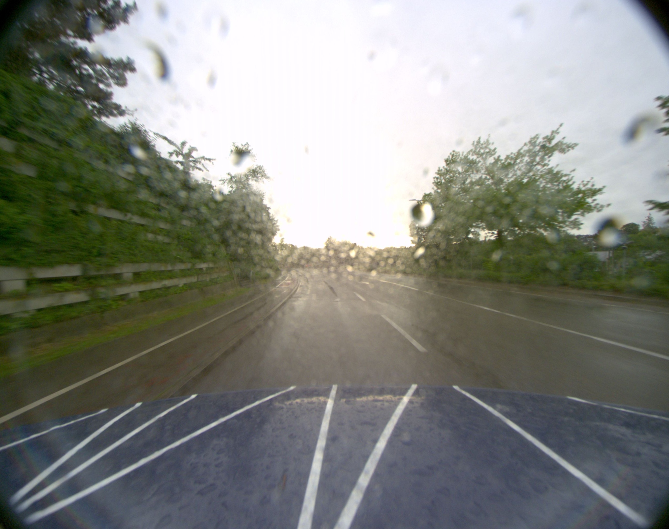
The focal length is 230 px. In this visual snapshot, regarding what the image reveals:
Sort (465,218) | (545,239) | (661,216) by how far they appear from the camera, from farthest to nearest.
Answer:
(545,239) → (465,218) → (661,216)

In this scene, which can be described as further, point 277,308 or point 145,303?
point 277,308

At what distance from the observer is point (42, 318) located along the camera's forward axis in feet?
15.1

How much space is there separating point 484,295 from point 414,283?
18.7ft

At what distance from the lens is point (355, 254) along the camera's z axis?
6044 centimetres

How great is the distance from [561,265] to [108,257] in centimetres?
1648

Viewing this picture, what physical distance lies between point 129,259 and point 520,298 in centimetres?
1324

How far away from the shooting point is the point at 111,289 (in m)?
6.21

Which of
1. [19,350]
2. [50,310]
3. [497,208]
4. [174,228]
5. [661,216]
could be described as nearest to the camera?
[19,350]

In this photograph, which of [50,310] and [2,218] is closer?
[2,218]

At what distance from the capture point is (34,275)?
4624mm

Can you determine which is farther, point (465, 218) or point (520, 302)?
point (465, 218)

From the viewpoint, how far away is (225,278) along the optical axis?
1420cm

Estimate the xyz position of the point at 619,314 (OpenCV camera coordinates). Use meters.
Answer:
(7.30, 1.21, 6.05)

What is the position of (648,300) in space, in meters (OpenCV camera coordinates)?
(9.28, 0.98, 6.96)

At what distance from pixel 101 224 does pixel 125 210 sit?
1.09 m

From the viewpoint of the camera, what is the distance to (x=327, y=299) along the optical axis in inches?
442

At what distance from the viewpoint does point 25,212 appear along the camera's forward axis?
493cm

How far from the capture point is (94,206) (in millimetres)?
6630

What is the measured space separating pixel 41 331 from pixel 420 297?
422 inches

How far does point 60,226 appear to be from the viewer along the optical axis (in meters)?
5.08

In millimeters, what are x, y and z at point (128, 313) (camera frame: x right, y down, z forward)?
(-5652, 1249, 6397)

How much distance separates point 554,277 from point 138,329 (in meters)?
15.6
